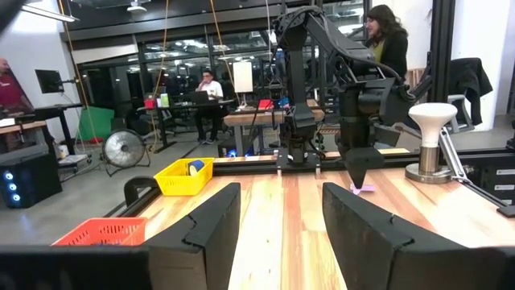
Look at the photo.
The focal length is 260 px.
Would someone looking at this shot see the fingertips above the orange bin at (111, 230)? Yes.
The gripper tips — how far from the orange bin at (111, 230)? 43.9 centimetres from the fingertips.
